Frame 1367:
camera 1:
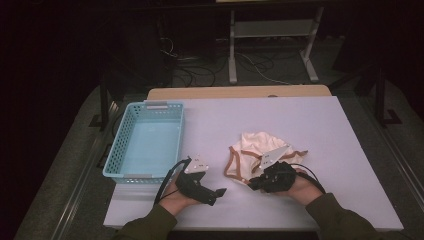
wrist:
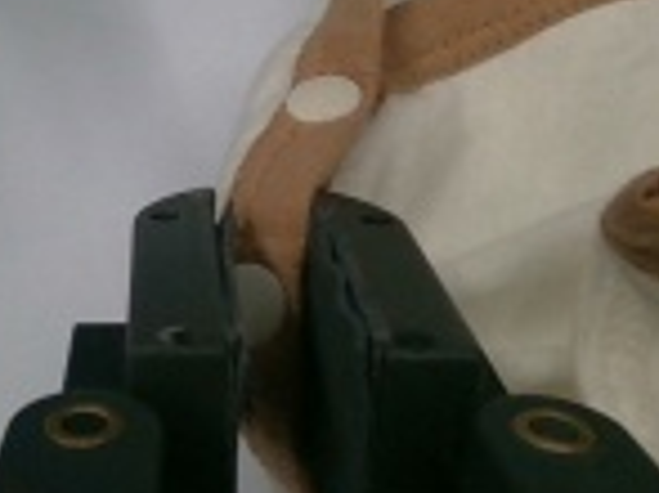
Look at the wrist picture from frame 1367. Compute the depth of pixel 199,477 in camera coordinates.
Its depth is about 7.2 centimetres.

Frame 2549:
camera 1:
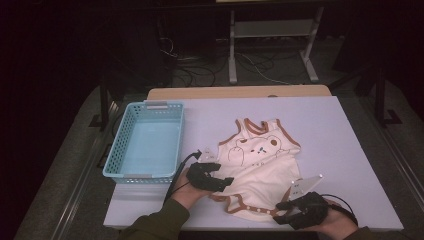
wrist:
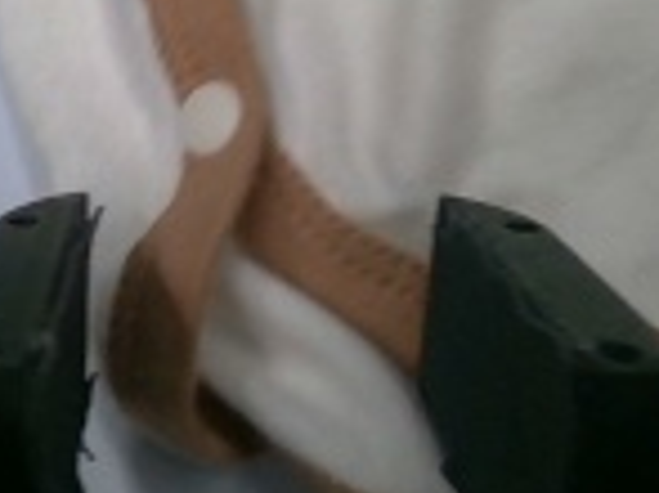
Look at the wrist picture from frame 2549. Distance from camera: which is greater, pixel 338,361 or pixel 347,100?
Pixel 347,100 is farther.

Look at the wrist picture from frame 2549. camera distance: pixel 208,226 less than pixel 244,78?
Yes

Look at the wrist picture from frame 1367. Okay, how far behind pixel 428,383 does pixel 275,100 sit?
Pixel 275,100 is farther by 7.2 centimetres.

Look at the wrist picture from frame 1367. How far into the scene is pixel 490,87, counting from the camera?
That's 14.8 centimetres.

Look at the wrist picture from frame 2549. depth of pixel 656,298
10.1 centimetres or so.

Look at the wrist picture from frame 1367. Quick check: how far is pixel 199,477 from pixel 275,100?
It comes to 8.2 centimetres.

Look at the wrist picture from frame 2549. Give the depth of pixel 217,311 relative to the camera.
Somewhere near 10.2 centimetres.

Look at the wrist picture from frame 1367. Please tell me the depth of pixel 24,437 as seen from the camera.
Close to 6.4 centimetres.

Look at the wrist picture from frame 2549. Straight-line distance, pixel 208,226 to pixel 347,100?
Just about 3.5 centimetres.

